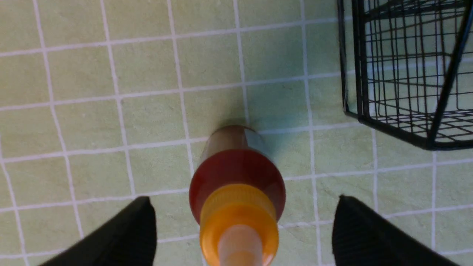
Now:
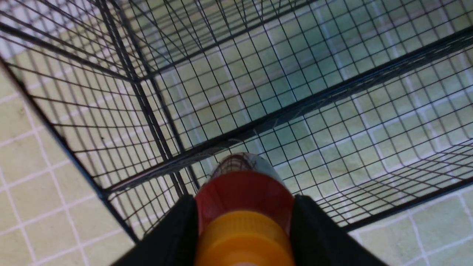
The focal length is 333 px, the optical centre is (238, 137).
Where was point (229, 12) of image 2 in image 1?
out of view
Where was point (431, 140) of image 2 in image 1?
out of view
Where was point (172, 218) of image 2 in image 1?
on the gripper
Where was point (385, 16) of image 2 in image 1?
out of view
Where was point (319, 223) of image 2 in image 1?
on the gripper
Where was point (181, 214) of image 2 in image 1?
on the gripper
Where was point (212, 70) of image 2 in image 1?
out of view
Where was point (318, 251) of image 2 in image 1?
on the gripper
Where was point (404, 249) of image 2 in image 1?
out of view
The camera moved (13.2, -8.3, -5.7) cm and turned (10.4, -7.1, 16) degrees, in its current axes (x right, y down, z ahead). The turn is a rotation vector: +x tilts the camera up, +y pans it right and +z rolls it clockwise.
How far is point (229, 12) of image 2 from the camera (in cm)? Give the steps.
In image 1: out of view, so can't triangulate
Depth by eye ≈ 30.6 cm
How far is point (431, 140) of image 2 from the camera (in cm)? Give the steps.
In image 1: out of view, so can't triangulate
Depth by eye ≈ 28.8 cm
